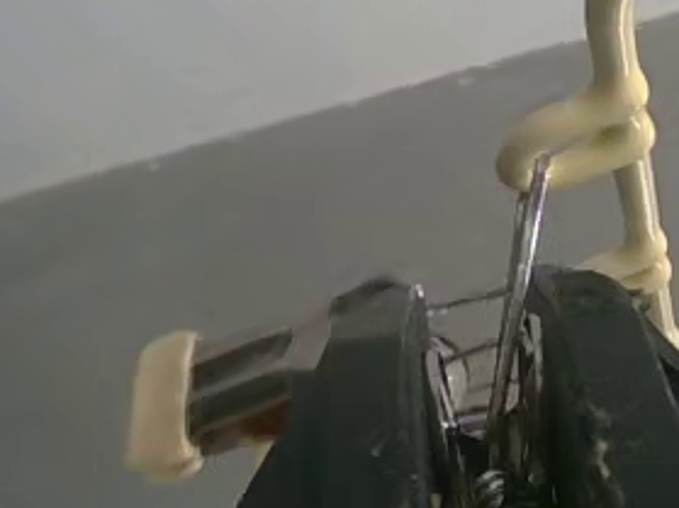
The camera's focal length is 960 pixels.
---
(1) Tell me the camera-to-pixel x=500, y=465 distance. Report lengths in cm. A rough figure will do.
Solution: About 9 cm
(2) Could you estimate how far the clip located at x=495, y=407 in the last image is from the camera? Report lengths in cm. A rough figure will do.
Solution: About 9 cm
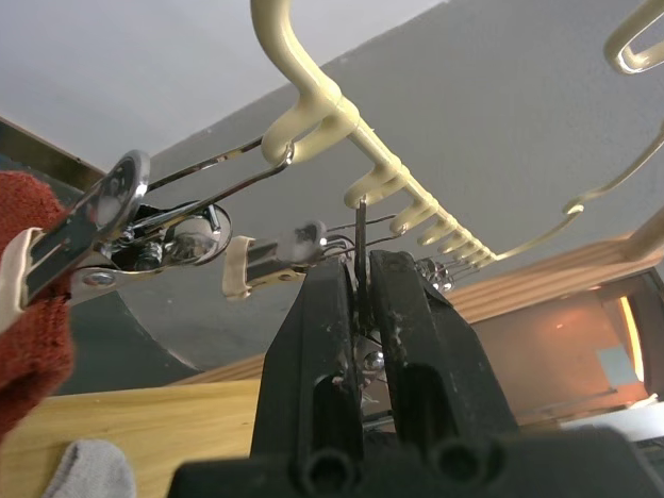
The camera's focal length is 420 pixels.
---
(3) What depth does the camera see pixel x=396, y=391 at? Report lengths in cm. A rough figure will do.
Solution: About 7 cm
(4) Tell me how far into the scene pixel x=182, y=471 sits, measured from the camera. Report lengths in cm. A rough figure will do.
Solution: About 5 cm
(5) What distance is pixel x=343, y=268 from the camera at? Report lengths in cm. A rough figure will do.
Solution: About 10 cm
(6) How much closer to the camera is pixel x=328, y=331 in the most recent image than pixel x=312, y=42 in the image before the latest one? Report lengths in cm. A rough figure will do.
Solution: 84 cm
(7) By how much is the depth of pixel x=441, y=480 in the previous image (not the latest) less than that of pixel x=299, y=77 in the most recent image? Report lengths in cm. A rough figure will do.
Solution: 2 cm
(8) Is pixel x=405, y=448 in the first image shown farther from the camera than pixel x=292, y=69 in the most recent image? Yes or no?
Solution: No
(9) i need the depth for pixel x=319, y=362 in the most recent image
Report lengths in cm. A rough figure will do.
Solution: About 7 cm
